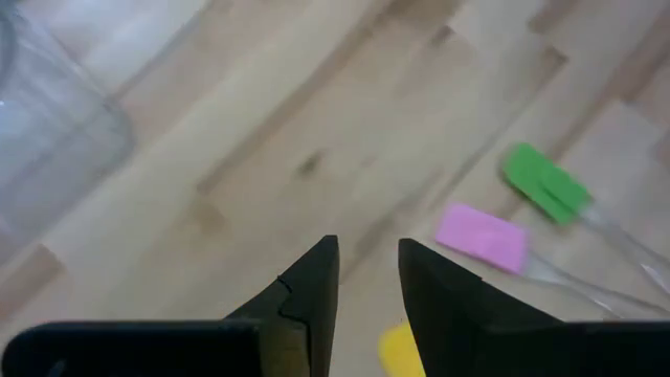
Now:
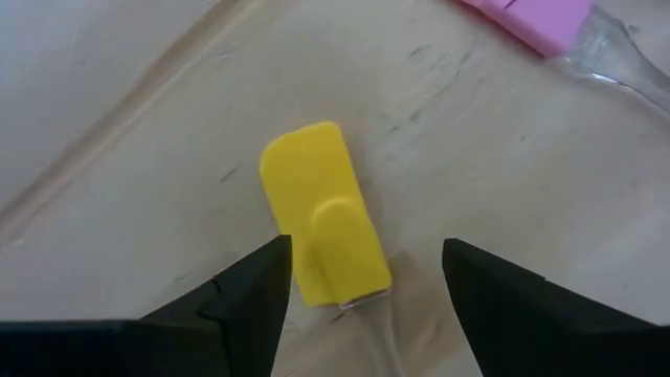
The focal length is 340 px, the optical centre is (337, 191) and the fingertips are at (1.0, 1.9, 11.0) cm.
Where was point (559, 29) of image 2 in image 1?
[511, 263]
